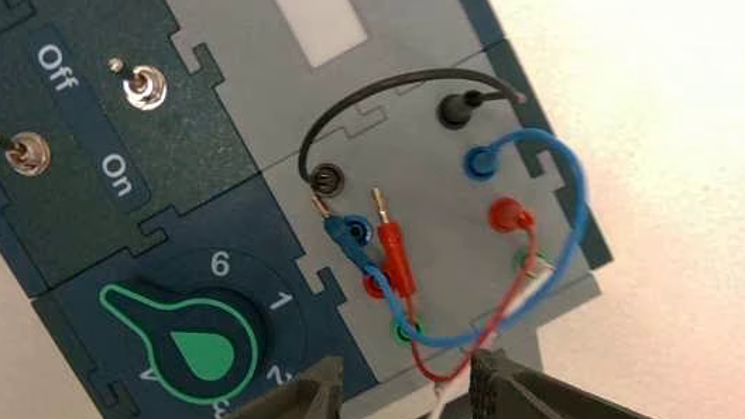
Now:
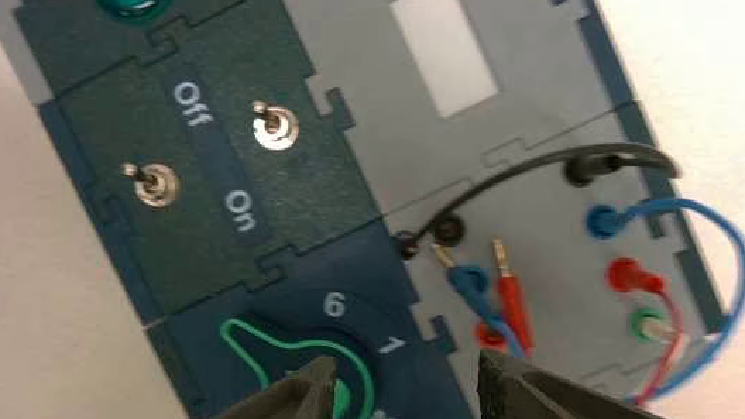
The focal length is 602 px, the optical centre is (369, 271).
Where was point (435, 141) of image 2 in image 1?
[307, 92]
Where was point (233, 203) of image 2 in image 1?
[108, 168]
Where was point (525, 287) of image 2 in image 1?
[406, 233]
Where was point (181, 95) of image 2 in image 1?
[44, 59]
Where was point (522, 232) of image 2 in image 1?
[402, 178]
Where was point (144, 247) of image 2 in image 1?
[22, 218]
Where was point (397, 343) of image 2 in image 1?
[286, 298]
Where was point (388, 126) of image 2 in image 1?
[259, 79]
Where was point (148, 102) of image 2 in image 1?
[11, 68]
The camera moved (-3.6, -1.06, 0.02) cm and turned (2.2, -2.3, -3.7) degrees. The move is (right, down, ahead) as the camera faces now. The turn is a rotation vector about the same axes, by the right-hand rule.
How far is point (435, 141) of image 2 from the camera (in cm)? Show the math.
Match in image 1: (307, 92)
Lens distortion: small
With the camera's turn undone = (307, 92) rotated by (-2.2, 2.3, 3.7) degrees = (343, 115)
Parallax in x = 343 - 435 = -92 px
Pixels from centre = 343 - 369 = -26 px
Depth = (focal length · move right - pixels from centre · move ahead) / parallax = (602 · (-3.6) - (-26) · 0.02) / (-92) = (-2167.2 - (-0.52)) / (-92) = -2166.68 / (-92) = 23.6 cm
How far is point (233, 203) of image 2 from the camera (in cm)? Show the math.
Match in image 1: (108, 168)
Lens distortion: small
With the camera's turn undone = (108, 168) rotated by (-2.2, 2.3, 3.7) degrees = (144, 178)
Parallax in x = 144 - 233 = -89 px
Pixels from centre = 144 - 369 = -225 px
Depth = (focal length · move right - pixels from centre · move ahead) / parallax = (602 · (-3.6) - (-225) · 0.02) / (-89) = (-2167.2 - (-4.5)) / (-89) = -2162.7 / (-89) = 24.3 cm
